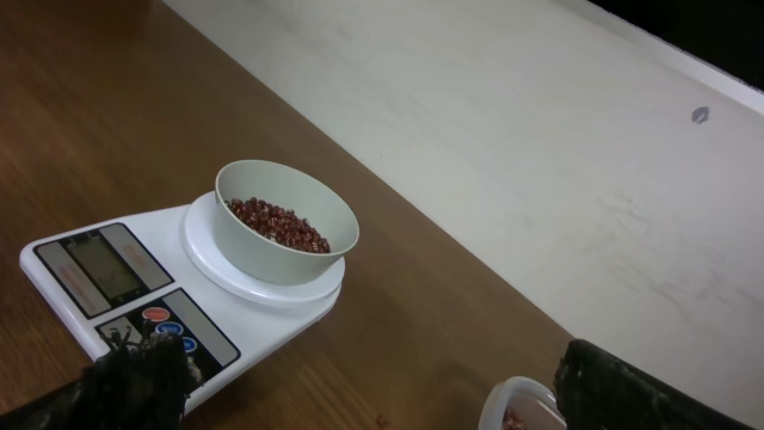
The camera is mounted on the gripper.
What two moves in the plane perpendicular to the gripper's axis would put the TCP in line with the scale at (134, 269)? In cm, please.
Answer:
Left by 17.0 centimetres, down by 7.4 centimetres.
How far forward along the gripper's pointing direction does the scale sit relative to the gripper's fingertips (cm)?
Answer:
15.4 centimetres.
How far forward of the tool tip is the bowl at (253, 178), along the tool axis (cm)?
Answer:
25.5 centimetres.
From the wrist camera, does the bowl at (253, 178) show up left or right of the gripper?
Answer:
Left.
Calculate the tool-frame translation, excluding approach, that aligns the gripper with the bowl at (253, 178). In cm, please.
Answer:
Left by 11.3 centimetres, down by 4.4 centimetres.
